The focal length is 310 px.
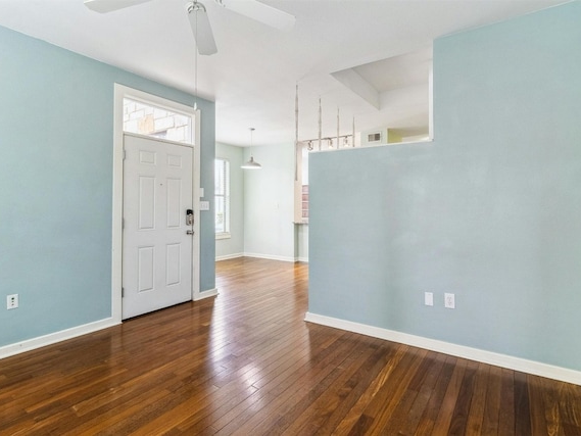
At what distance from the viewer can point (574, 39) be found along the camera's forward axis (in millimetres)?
2178

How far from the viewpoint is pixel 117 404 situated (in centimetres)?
196

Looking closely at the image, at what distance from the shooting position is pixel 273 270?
20.1 feet

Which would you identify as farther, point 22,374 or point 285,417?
point 22,374

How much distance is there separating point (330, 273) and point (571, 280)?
75.7 inches

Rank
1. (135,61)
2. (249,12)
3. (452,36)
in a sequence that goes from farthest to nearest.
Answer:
(135,61)
(452,36)
(249,12)

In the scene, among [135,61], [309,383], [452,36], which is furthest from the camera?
[135,61]

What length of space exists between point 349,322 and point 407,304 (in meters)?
0.63

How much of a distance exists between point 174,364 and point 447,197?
2.60 m

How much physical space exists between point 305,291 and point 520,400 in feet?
9.49

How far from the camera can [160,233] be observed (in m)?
3.74

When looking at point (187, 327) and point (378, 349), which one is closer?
point (378, 349)

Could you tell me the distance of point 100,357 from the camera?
2.58 meters

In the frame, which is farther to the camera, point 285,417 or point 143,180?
point 143,180

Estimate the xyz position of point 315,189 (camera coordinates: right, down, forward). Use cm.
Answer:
(27, -31, 338)

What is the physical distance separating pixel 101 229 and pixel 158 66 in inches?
69.0

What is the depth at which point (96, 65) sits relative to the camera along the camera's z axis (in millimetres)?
3136

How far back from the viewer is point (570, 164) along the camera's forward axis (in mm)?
2186

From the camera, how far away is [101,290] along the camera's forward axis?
10.6 feet

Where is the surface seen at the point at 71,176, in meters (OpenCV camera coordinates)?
(-2.05, -0.39, 2.99)

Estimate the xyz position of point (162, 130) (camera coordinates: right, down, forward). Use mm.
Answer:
(-1615, -1113, 4020)

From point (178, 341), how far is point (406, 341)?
2.08m

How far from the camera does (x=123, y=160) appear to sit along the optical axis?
3.36 m
